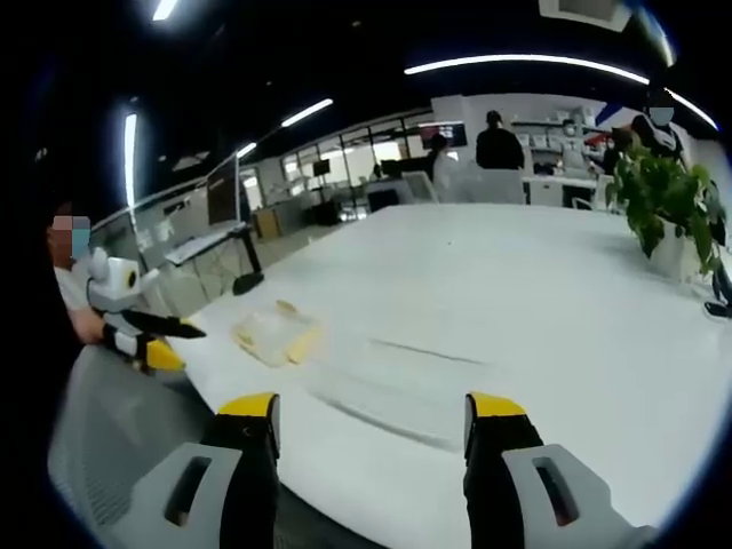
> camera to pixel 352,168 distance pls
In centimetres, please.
The range from the camera to pixel 352,168 is 516.3 centimetres.
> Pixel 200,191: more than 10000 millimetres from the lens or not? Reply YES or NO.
NO
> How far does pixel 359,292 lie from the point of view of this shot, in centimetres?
From the viewpoint of this photo, pixel 359,292 is 45.9 centimetres away.
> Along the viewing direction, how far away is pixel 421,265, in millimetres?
Looking through the camera, pixel 421,265 is about 516 millimetres away.
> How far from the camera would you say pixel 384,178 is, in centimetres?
The distance between the lens and pixel 384,178 is 475.8 centimetres.
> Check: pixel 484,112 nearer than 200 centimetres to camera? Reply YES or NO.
NO
